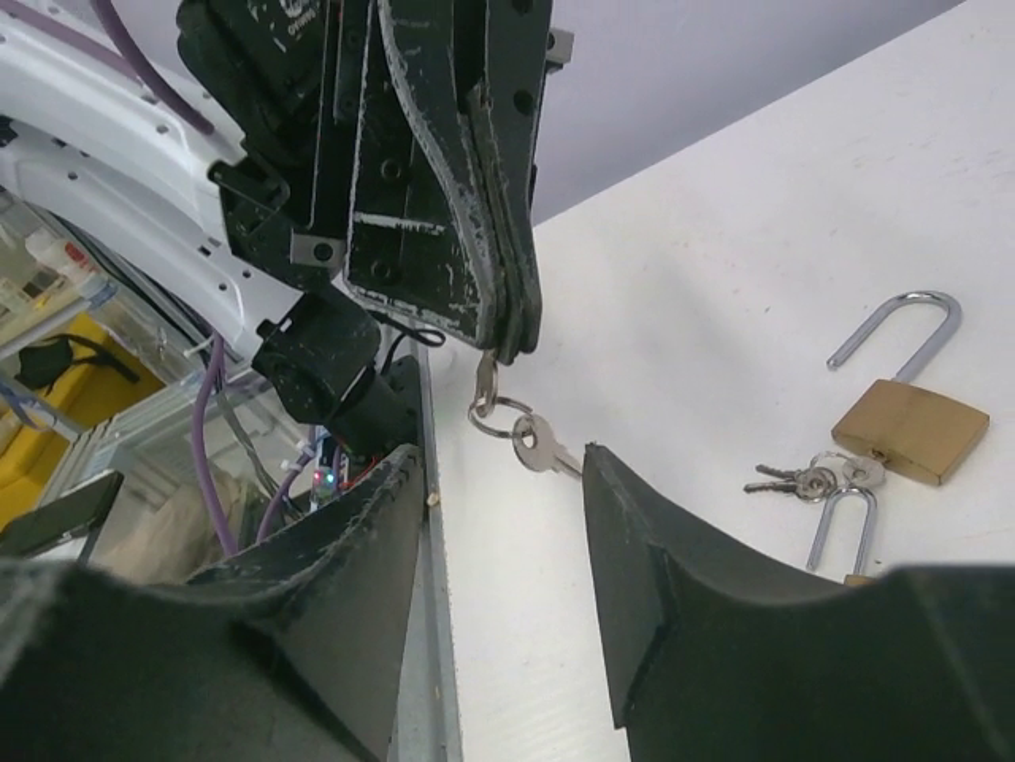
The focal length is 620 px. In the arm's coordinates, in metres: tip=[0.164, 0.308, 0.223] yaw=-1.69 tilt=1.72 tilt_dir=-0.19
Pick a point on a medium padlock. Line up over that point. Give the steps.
Medium padlock: at (922, 432)
Where the gripper would land: (713, 744)
Offset right in the image: about 0.141 m
Offset up in the image: about 0.118 m
Image right, in the arm's axes = (cos(yaw), sin(yaw)) = (cos(-1.69), sin(-1.69)) = (-0.119, -0.993)
Image up, in the arm's axes = (-sin(yaw), cos(yaw)) = (0.993, -0.119)
Move = offset right * image right + offset up * image up = 0.141 * (-0.119, -0.993) + 0.118 * (0.993, -0.119) = (0.100, -0.154) m
New position = tip + move = (0.164, 0.308) + (0.100, -0.154) = (0.264, 0.154) m
Distance to move = sqrt(0.100^2 + (-0.154)^2) = 0.184 m
Lined up to begin with (within 0.02 m)? 0.184 >= 0.02, so no
